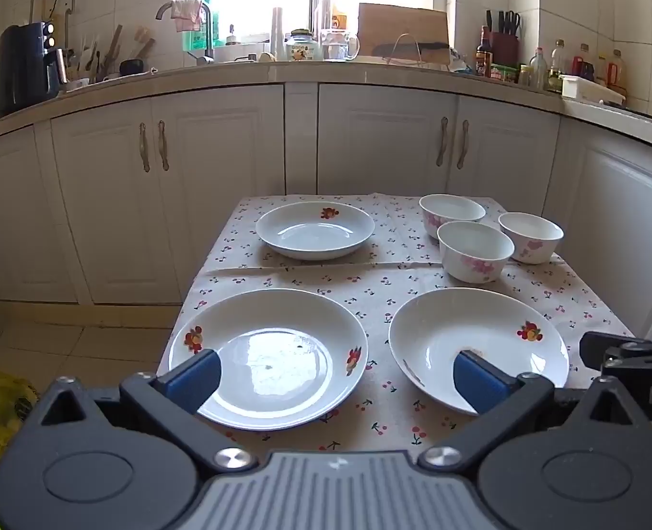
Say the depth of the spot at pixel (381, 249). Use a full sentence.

In camera coordinates, the spot at pixel (381, 249) has a depth of 53.1 centimetres.

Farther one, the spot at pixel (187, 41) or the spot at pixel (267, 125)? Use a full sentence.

Comparing how far the spot at pixel (187, 41) and the spot at pixel (267, 125) are from the camera, the farther is the spot at pixel (187, 41).

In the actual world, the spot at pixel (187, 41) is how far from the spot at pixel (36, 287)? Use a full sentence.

The spot at pixel (187, 41) and the spot at pixel (36, 287) sit about 111.7 centimetres from each other.

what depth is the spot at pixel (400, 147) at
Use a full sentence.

The distance from the camera to the spot at pixel (400, 147) is 92.1 centimetres.

